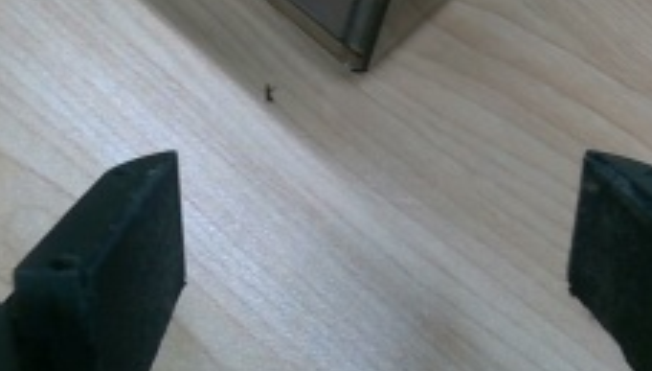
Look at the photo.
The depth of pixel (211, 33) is 157 mm.
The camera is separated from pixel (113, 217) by 76 mm.
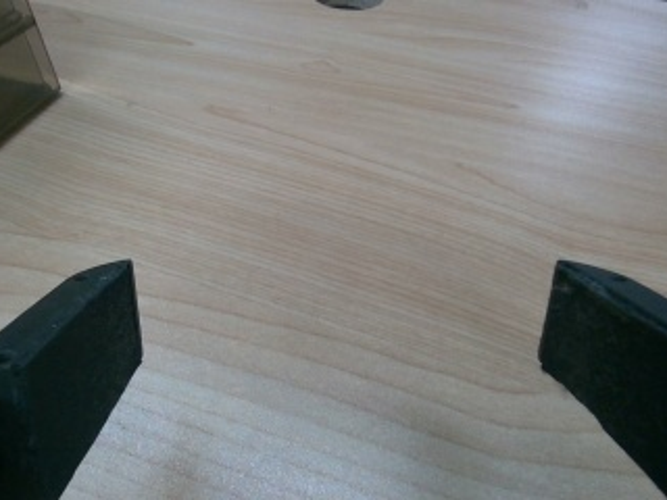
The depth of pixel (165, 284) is 145 mm.
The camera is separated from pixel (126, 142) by 189 mm.
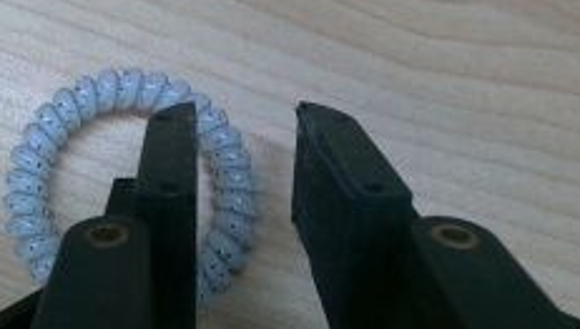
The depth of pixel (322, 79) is 128 mm.
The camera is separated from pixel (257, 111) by 124 mm.
